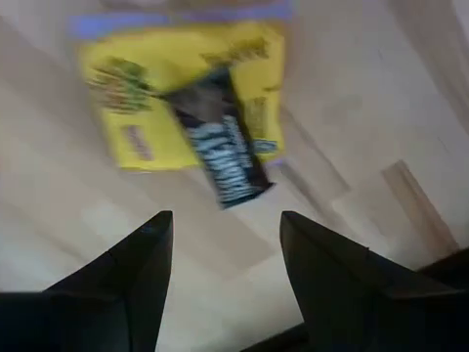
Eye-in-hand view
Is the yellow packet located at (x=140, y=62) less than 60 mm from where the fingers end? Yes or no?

No

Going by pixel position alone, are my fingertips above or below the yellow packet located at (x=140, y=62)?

Below

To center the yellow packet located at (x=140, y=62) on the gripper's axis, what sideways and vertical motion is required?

36 mm to the left, then 53 mm up

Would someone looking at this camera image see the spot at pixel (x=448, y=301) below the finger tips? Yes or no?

Yes

